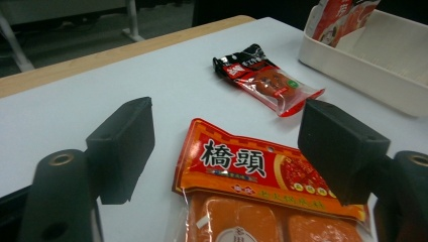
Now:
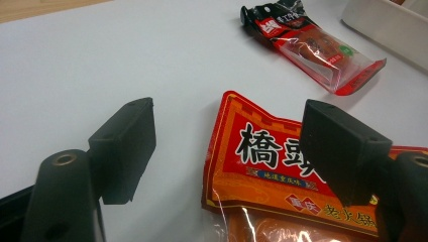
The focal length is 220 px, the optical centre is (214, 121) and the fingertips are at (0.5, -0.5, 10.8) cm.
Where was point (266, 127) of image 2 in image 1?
[224, 142]
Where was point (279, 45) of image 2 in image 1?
[241, 84]
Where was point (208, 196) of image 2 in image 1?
[177, 185]
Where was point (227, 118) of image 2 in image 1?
[194, 136]
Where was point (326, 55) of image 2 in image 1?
[275, 89]
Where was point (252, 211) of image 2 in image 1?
[205, 192]
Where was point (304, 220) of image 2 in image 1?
[240, 197]
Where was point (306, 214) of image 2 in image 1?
[242, 194]
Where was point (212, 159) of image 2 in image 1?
[182, 163]
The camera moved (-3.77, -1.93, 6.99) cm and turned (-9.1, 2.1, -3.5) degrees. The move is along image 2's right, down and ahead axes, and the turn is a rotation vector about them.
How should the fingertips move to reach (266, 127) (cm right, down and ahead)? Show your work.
Same point in image 1: (224, 142)
Lens distortion: small
Corrected for the turn = (224, 142) rotated by (9.1, -2.1, 3.5) degrees = (216, 107)
Disparity in x = 216 - 266 = -50 px
Pixels from centre = 216 - 214 = 2 px
Depth = (focal length * move right - pixels from centre * move ahead) / disparity = (220 * (-3.77) - 2 * 6.99) / (-50) = (-829.4 - 13.98) / (-50) = -843.38 / (-50) = 16.9 cm
Right of the camera = (x - centre x) * depth / focal length = (266 - 214) * 16.9 / 220 = 4.0 cm
Down from the camera = (y - centre y) * depth / focal length = (127 - 121) * 16.9 / 220 = 0.5 cm
Offset = (right, down, depth) - fingertips = (4.0, 0.5, 16.9) - (0.5, -0.5, 10.8) = (3.5, 1.0, 6.1) cm
Between the fingers? no
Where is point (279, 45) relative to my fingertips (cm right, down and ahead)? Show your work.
Same point in image 1: (241, 84)
Lens distortion: small
Corrected for the turn = (241, 84) rotated by (9.1, -2.1, 3.5) degrees = (237, 49)
Disparity in x = 237 - 279 = -42 px
Pixels from centre = 237 - 214 = 23 px
Depth = (focal length * move right - pixels from centre * move ahead) / disparity = (220 * (-3.77) - 23 * 6.99) / (-42) = (-829.4 - 160.77) / (-42) = -990.17 / (-42) = 23.6 cm
Right of the camera = (x - centre x) * depth / focal length = (279 - 214) * 23.6 / 220 = 7.0 cm
Down from the camera = (y - centre y) * depth / focal length = (45 - 121) * 23.6 / 220 = -8.2 cm
Offset = (right, down, depth) - fingertips = (7.0, -8.2, 23.6) - (0.5, -0.5, 10.8) = (6.5, -7.7, 12.8) cm
Between the fingers? no
